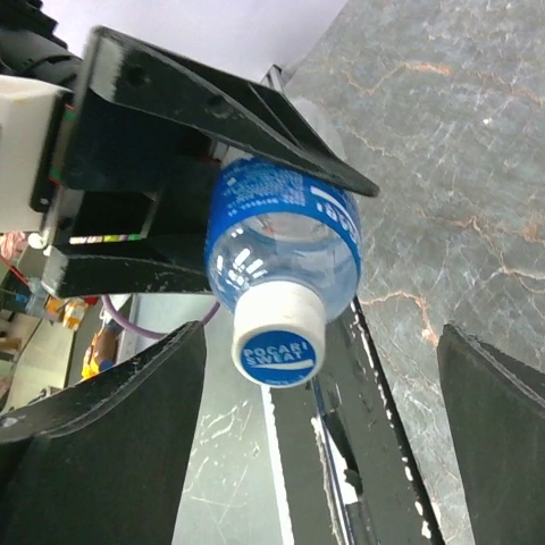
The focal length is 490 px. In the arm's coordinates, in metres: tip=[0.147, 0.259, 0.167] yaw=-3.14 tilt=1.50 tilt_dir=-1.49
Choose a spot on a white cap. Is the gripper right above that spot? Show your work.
White cap: pixel (281, 311)
Where the gripper would land: (321, 329)
Gap right in the picture ≈ -0.006 m
Gap up in the picture ≈ 0.004 m
Picture right, in the arm's axes = (cos(yaw), sin(yaw)) = (cos(-3.14), sin(-3.14)) = (-1.000, -0.002)
Picture up, in the arm's axes = (-sin(yaw), cos(yaw)) = (0.002, -1.000)
Move = gap right × picture right + gap up × picture up = -0.006 × (-1.000, -0.002) + 0.004 × (0.002, -1.000) = (0.006, -0.004) m
New position = tip + move = (0.147, 0.259) + (0.006, -0.004) = (0.153, 0.255) m
Length of the move = √(0.006² + (-0.004)²) = 0.007 m
Lined up (within 0.02 m)? 0.007 < 0.02, so yes
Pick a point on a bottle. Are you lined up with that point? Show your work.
Bottle: pixel (284, 220)
Where the gripper would land: (321, 329)
Gap right in the picture ≈ -0.012 m
Gap up in the picture ≈ 0.045 m
Picture right, in the arm's axes = (cos(yaw), sin(yaw)) = (cos(-3.14), sin(-3.14)) = (-1.000, -0.002)
Picture up, in the arm's axes = (-sin(yaw), cos(yaw)) = (0.002, -1.000)
Move = gap right × picture right + gap up × picture up = -0.012 × (-1.000, -0.002) + 0.045 × (0.002, -1.000) = (0.012, -0.045) m
New position = tip + move = (0.147, 0.259) + (0.012, -0.045) = (0.159, 0.214) m
Length of the move = √(0.012² + (-0.045)²) = 0.047 m
Lined up (within 0.02 m)? 0.047 ≥ 0.02, so no
